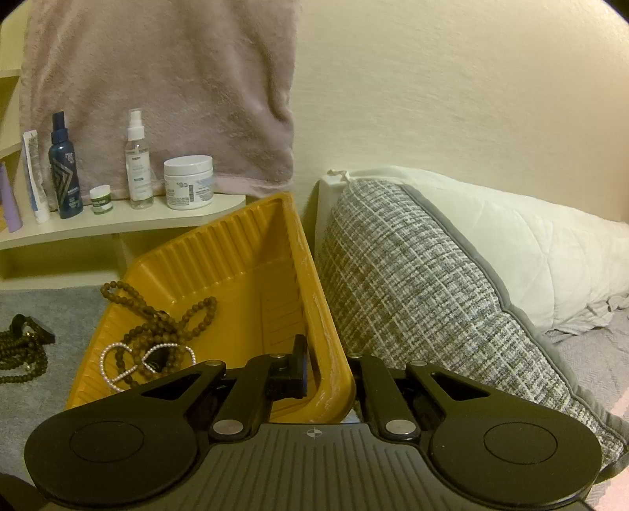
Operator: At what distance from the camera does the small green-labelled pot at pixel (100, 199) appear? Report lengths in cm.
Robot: I'd say 30.1 cm.
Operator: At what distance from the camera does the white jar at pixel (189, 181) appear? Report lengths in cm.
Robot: I'd say 30.7 cm.
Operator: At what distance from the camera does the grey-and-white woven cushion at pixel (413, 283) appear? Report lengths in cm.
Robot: I'd say 22.3 cm.
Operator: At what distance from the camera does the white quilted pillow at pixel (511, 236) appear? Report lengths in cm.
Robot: I'd say 36.6 cm.
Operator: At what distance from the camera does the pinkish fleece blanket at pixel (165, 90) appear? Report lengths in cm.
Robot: I'd say 28.7 cm.
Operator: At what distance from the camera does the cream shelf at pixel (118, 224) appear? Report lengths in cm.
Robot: I'd say 29.2 cm.
